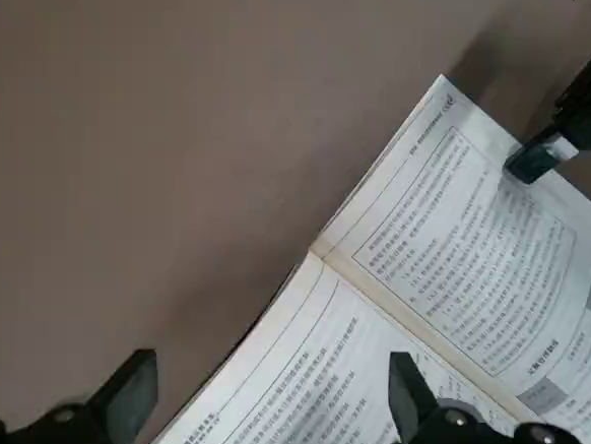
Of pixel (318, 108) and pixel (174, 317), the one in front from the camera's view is pixel (174, 317).
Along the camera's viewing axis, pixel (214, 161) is 25.1 centimeters out.
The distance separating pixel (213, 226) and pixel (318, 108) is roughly 10.8 centimeters.
